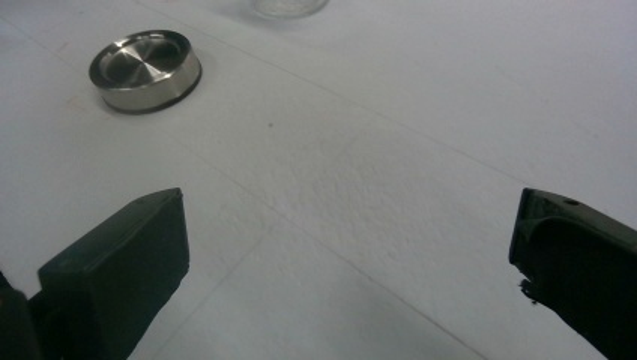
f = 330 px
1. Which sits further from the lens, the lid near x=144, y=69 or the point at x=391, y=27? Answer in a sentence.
Of the point at x=391, y=27 and the lid near x=144, y=69, the camera is farther from the point at x=391, y=27.
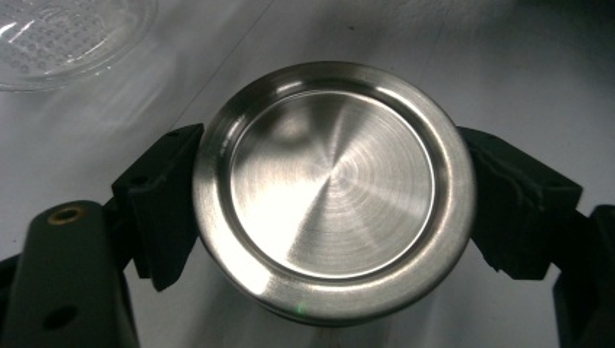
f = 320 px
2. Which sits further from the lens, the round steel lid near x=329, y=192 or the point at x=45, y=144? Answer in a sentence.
Of the point at x=45, y=144 and the round steel lid near x=329, y=192, the camera is farther from the point at x=45, y=144.
